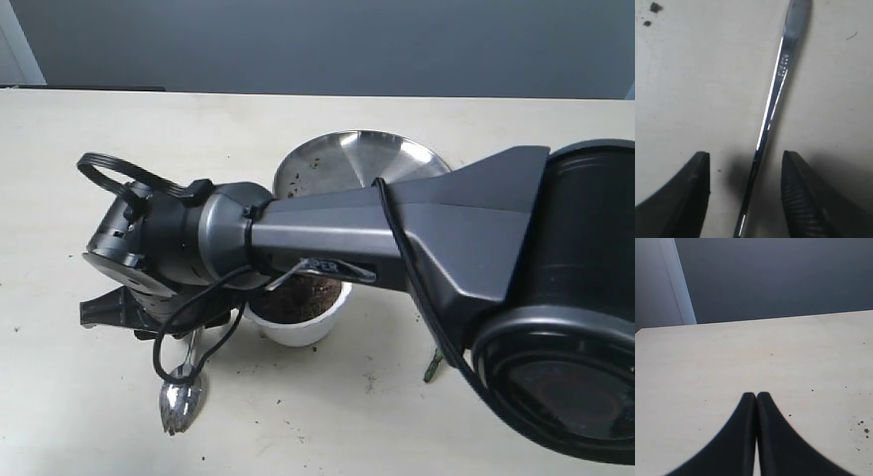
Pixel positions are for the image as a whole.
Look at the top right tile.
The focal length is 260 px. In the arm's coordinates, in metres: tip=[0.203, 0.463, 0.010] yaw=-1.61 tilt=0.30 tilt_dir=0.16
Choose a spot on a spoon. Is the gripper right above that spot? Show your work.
Spoon: at (777, 88)
Spot straight below the gripper: (748, 158)
Offset right in the image ≈ 0.015 m
Offset up in the image ≈ 0.039 m
Image right, in the arm's axes = (cos(yaw), sin(yaw)) = (cos(-1.61), sin(-1.61)) = (-0.039, -0.999)
Image up, in the arm's axes = (-sin(yaw), cos(yaw)) = (0.999, -0.039)
Move = offset right × image right + offset up × image up = 0.015 × (-0.039, -0.999) + 0.039 × (0.999, -0.039) = (0.038, -0.017) m
Target = tip + move = (0.203, 0.463) + (0.038, -0.017) = (0.241, 0.446) m
Distance to move = √(0.038² + (-0.017)²) = 0.042 m
Lined up (within 0.02 m)? 0.042 ≥ 0.02, so no
